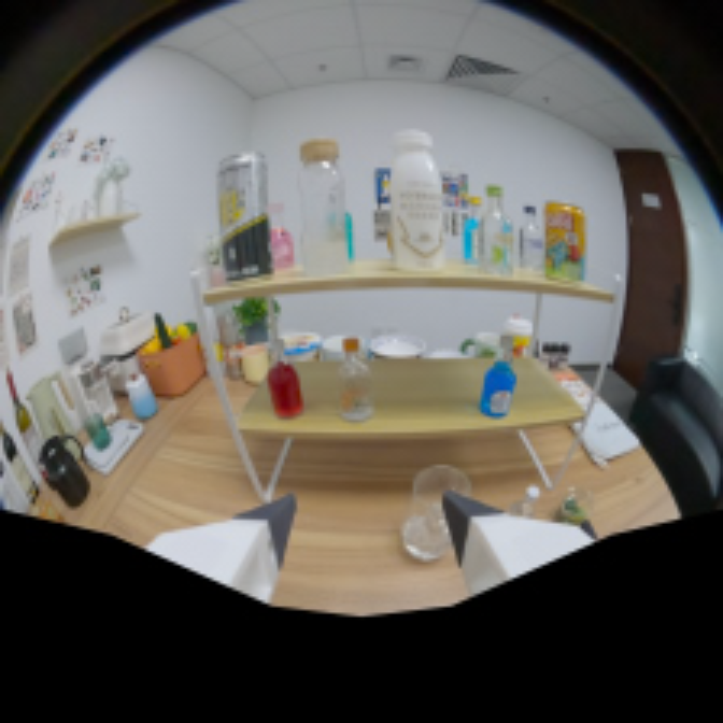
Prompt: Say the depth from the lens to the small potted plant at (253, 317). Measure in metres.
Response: 1.391 metres

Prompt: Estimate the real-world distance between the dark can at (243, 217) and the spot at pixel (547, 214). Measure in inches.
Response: 12.8 inches

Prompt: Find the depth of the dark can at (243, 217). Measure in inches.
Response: 9.2 inches

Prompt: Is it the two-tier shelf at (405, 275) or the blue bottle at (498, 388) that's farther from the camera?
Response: the blue bottle

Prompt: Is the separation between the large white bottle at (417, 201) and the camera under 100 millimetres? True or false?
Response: false

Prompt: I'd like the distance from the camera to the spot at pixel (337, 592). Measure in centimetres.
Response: 25.8 centimetres

